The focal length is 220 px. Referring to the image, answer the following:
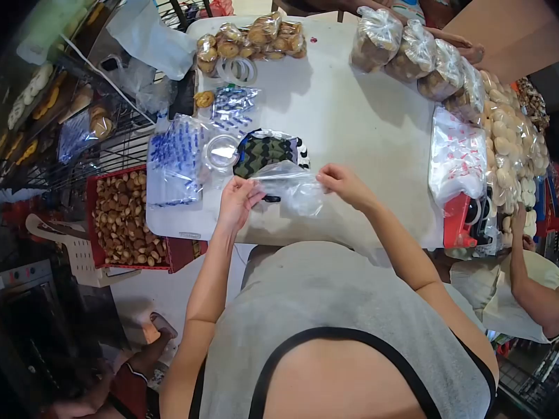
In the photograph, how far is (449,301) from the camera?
0.238m

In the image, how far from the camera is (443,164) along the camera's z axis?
500 millimetres

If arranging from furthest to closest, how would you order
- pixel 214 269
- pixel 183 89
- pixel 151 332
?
pixel 151 332, pixel 183 89, pixel 214 269

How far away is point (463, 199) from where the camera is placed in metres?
0.435

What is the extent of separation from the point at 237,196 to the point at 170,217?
9.19 inches

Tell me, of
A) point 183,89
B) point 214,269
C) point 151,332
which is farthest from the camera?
point 151,332

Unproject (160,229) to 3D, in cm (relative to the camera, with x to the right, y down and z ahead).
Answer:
(-32.2, 5.2, 51.3)

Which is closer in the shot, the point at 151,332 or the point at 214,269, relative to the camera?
the point at 214,269

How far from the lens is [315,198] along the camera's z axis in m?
0.412

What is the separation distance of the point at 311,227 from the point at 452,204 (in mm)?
422

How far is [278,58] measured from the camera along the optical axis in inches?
19.98

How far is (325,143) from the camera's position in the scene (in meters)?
0.531

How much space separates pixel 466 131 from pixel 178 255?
1171 millimetres

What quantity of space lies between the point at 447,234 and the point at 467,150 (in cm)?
27.7

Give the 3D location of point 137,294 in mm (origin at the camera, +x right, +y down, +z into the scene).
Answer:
(-1063, 617, 1250)

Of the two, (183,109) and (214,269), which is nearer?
(214,269)

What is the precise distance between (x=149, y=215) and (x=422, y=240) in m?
0.774

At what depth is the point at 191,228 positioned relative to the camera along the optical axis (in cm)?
52.0

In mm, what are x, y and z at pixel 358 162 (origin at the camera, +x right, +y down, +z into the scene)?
(204, -125, 527)

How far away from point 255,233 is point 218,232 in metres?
0.146

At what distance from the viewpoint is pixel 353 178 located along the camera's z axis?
0.373m

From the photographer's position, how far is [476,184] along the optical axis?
0.384 m
